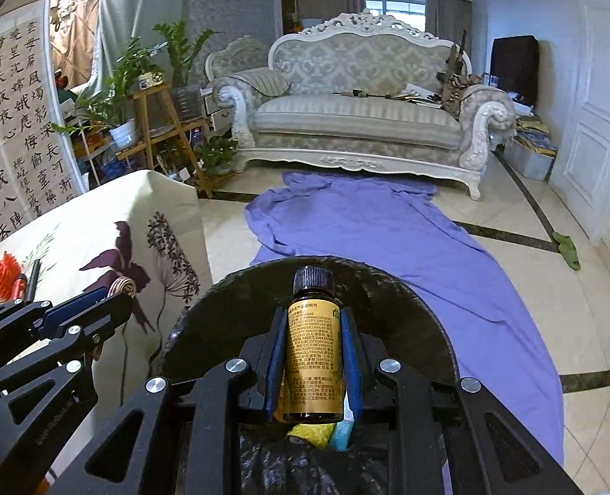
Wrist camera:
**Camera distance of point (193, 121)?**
The camera sees point (193, 121) at a depth of 50.5 inches.

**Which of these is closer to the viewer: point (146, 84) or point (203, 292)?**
Comparing how far point (146, 84) and point (203, 292) are from the camera, the nearer is point (203, 292).

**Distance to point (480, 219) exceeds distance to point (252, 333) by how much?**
With point (252, 333) set to zero depth, point (480, 219) sits at 36.8 inches.

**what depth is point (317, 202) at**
Along the camera's viewing axis, point (317, 202) is 54.8 inches out.

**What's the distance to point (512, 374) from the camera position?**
Measured from the camera, point (512, 374) is 23.1 inches away.

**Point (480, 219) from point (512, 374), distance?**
Taking depth into account, point (480, 219) and point (512, 374) are 36.0 inches apart.

